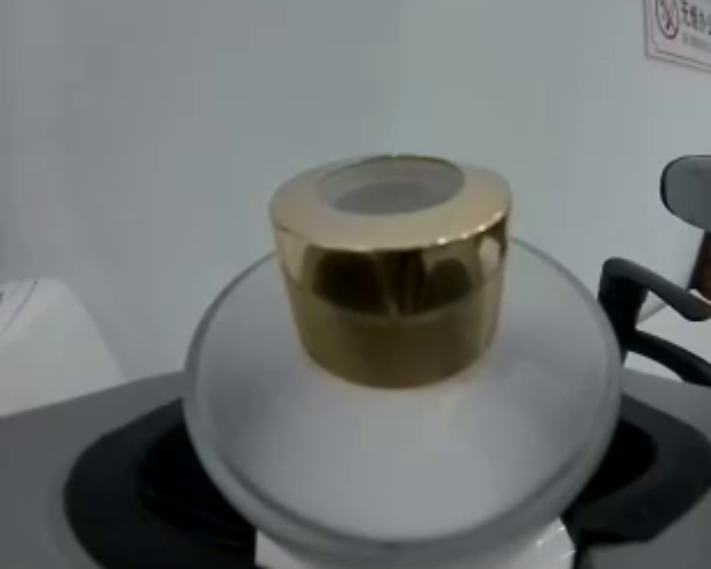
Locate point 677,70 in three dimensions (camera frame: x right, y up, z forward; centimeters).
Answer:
(40.9, 24.7, 27.6)

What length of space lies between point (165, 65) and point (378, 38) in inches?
5.41

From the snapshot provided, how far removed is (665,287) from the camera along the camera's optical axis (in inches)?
8.45

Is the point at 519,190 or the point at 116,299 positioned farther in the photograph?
the point at 519,190

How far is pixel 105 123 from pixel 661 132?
55.5 cm

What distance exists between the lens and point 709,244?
1.392ft

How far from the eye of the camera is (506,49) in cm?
21.8

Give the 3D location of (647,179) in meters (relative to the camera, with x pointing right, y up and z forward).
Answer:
(0.359, 0.111, 0.331)

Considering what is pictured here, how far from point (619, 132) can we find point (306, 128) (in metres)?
0.332

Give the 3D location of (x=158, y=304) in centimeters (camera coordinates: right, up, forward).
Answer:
(-13.6, -1.8, 23.5)

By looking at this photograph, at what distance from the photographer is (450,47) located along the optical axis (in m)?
0.207

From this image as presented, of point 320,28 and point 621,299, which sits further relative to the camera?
point 621,299

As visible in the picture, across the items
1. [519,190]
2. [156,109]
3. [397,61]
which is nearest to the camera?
[156,109]

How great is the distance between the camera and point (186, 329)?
0.249 metres

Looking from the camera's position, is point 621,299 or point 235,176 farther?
point 621,299

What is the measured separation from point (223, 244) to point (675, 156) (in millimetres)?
538

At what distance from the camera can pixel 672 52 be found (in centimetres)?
26.3

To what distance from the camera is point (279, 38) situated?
178mm

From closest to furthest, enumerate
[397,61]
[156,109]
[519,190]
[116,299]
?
[156,109] < [397,61] < [116,299] < [519,190]

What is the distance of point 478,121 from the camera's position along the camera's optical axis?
24.0cm

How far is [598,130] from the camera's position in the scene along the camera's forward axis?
27.9 cm

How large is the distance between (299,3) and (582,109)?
0.274 m
